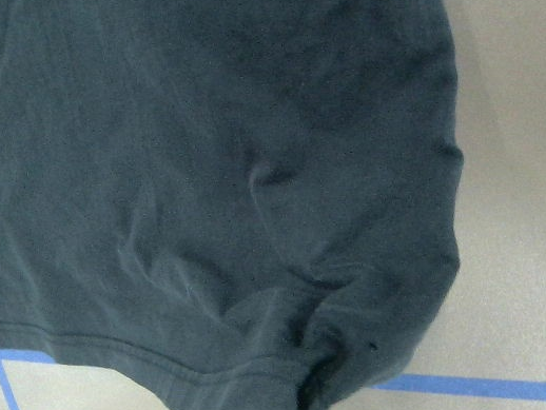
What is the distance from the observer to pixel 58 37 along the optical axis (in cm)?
24.4

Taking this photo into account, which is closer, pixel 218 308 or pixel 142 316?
pixel 218 308

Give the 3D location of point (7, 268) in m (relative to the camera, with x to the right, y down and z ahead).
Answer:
(-0.170, 0.041, 0.309)

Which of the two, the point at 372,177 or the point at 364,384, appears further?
the point at 372,177

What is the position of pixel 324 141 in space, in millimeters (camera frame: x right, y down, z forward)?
(22, -27, 211)

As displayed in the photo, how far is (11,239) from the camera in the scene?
0.977 ft

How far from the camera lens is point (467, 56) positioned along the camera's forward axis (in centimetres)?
19.0

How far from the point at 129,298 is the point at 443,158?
0.19 m

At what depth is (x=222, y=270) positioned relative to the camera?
9.71 inches

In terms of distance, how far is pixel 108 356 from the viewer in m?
0.30

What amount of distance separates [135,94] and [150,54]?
23mm

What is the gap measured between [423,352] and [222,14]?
0.18m

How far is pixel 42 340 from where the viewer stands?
321 mm

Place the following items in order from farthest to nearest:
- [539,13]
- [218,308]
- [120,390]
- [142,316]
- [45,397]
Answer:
[45,397], [120,390], [142,316], [218,308], [539,13]

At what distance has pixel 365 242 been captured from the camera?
8.24 inches

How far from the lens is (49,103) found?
25.9 centimetres

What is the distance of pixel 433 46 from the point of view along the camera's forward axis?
18.7 centimetres

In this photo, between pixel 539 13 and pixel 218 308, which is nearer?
pixel 539 13

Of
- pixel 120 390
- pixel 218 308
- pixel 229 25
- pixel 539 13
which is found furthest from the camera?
pixel 120 390

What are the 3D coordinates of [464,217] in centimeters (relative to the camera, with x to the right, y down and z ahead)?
(8.1, 0.5, 21.1)

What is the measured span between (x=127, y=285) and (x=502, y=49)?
220 mm

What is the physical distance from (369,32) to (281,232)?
95mm

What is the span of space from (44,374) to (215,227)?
0.20 meters
